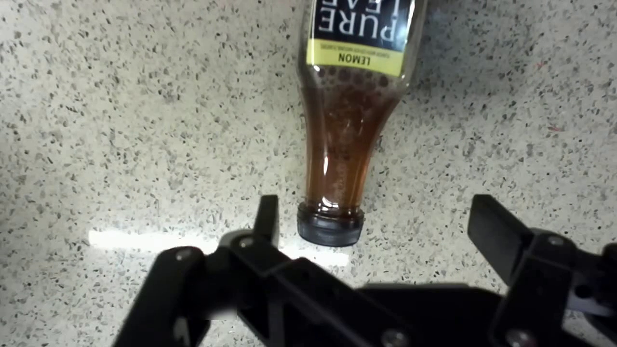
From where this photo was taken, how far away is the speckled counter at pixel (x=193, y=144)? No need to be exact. 245 millimeters.
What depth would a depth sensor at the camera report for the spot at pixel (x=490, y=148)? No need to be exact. Roughly 258 millimeters from the viewpoint.
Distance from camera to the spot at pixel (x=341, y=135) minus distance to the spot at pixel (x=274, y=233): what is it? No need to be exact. It's 60 millimeters farther away.
